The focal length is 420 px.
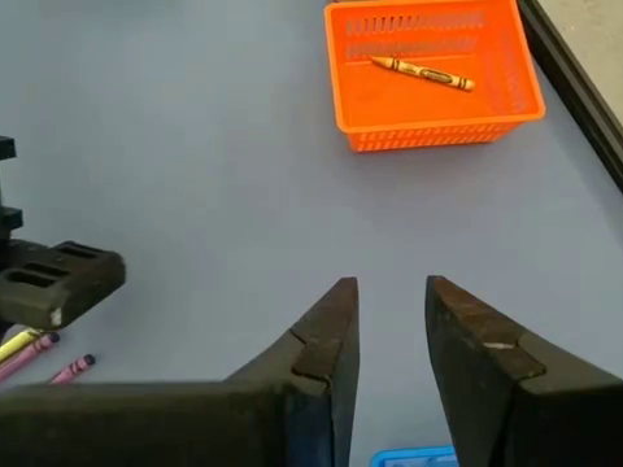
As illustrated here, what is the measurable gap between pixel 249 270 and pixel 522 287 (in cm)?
21.1

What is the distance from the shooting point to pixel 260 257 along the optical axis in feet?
1.080

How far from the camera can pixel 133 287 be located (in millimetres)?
327

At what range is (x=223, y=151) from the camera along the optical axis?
0.356 m

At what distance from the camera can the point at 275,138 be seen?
35.7cm

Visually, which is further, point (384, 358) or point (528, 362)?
point (384, 358)

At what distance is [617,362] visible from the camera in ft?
0.959

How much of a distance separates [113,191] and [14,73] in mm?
148

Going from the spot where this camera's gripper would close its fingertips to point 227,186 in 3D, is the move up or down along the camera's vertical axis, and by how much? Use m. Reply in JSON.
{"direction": "up", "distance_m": 0.056}

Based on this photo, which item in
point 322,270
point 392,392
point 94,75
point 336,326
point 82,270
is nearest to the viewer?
point 336,326

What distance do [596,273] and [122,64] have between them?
437mm

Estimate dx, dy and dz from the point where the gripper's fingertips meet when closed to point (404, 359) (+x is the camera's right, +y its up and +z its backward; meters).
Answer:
(0.047, -0.075, -0.195)

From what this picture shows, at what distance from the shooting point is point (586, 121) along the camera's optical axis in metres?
0.338

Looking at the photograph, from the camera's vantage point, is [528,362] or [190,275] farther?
[190,275]

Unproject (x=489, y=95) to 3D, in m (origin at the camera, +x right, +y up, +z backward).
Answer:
(0.155, 0.120, -0.350)

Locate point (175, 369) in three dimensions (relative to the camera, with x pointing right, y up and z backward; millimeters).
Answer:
(-96, -97, -309)

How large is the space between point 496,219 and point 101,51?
372 mm

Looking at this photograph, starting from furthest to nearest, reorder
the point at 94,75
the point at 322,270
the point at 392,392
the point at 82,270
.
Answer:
the point at 94,75 → the point at 322,270 → the point at 392,392 → the point at 82,270

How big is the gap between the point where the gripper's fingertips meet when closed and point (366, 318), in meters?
0.211

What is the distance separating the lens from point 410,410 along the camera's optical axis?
293 millimetres

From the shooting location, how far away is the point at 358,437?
0.951ft

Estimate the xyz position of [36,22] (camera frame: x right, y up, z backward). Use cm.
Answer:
(-24.6, 19.1, -40.1)

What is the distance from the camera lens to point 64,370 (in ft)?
1.020

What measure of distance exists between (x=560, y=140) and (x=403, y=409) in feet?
0.849

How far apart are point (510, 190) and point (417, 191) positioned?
79 millimetres

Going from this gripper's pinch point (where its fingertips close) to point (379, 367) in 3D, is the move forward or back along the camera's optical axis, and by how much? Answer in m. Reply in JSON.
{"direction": "forward", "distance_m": 0.195}
